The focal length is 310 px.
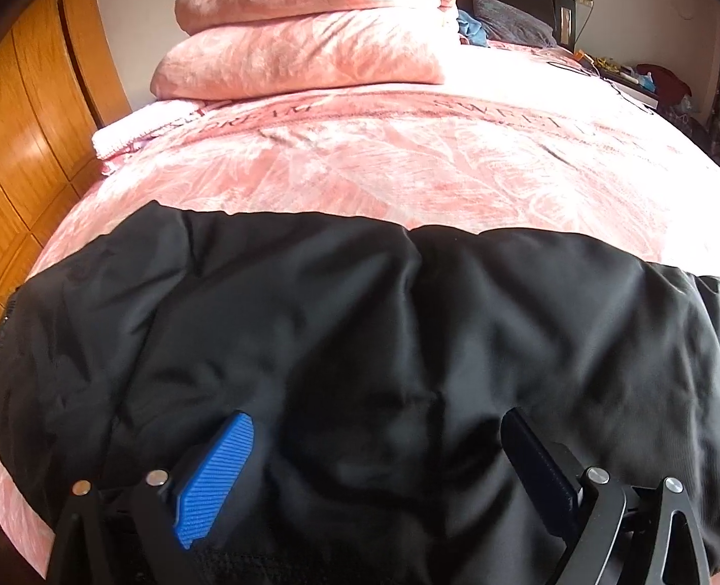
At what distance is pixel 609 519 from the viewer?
0.038 metres

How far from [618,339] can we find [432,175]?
0.623 ft

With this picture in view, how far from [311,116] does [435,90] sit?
21.0 cm

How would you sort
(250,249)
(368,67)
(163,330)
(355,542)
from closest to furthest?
(355,542) < (163,330) < (250,249) < (368,67)

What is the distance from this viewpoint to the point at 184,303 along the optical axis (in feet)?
0.450

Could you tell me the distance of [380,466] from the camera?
0.094m

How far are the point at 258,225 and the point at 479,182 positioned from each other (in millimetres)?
173

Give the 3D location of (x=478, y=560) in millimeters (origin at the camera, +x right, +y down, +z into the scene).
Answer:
(38, 87, 68)

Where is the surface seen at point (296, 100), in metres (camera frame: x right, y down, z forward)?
(-0.110, -0.326, 0.446)

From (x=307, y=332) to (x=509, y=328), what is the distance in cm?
8.0

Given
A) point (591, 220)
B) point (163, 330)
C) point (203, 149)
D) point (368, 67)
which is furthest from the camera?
point (368, 67)

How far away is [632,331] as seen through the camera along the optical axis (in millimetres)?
98

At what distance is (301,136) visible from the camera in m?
0.333

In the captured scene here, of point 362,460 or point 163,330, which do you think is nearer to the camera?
point 362,460

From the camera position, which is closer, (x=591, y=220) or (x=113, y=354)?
(x=113, y=354)

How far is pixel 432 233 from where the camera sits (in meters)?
0.143

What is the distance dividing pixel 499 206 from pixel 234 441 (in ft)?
0.721

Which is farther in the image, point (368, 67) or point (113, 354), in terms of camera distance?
point (368, 67)

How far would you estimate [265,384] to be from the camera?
11.6 cm

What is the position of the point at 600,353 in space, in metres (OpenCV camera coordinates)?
(0.099, 0.023, 0.099)

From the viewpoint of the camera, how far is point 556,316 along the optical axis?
4.26 inches

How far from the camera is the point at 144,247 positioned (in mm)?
170

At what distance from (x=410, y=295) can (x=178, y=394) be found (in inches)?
4.25
